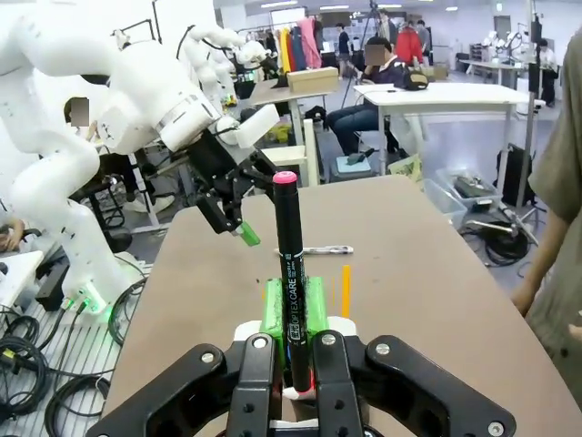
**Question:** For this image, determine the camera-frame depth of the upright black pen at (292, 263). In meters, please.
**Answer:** 0.13 meters.

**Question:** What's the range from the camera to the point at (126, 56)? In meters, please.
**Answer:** 0.38 meters.

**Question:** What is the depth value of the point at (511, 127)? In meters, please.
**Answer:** 1.84 meters.

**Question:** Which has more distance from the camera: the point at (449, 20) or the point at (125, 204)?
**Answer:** The point at (449, 20).

